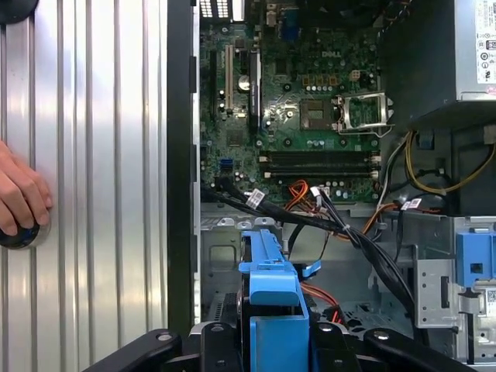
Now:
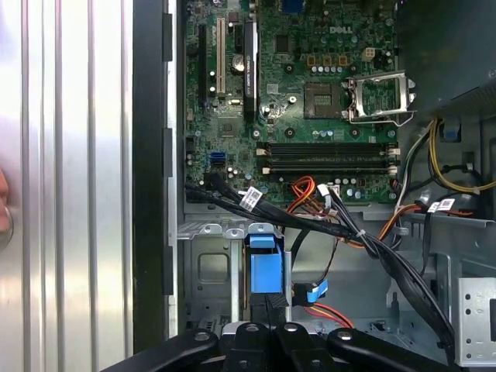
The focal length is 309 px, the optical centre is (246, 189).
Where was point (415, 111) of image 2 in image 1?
[393, 124]
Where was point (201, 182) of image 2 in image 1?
[212, 184]
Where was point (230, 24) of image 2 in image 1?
[237, 50]
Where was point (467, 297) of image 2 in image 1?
[424, 274]
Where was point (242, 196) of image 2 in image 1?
[248, 196]
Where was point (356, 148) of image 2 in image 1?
[344, 155]
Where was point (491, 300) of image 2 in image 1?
[442, 277]
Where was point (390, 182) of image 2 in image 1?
[373, 184]
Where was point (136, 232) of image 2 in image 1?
[169, 224]
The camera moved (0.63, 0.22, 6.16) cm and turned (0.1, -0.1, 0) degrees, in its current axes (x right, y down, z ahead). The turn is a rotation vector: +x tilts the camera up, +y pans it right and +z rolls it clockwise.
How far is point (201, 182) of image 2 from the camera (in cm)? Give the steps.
Match in image 1: (212, 184)
Lens distortion: small
Without the rotation = (212, 184) rotated by (-0.1, 0.1, 0) degrees = (213, 185)
Shift in x = 213 - 201 = 12 px
Pixels from centre = 213 - 246 = -33 px
Depth = (focal length * move right - pixels from centre * move ahead) / shift = (309 * 0.63 - (-33) * 6.16) / 12 = (194.67 - (-203.28)) / 12 = 397.95 / 12 = 33.2 cm
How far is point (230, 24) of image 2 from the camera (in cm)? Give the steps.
Match in image 1: (237, 50)
Lens distortion: small
Without the rotation = (237, 50) rotated by (-0.1, 0.1, 0) degrees = (238, 51)
Shift in y = 51 - 24 = 27 px
Pixels from centre = 51 - 189 = -138 px
Depth = (focal length * move down - pixels from centre * move ahead) / shift = (309 * 0.22 - (-138) * 6.16) / 27 = (67.98 - (-850.08)) / 27 = 918.06 / 27 = 34.0 cm
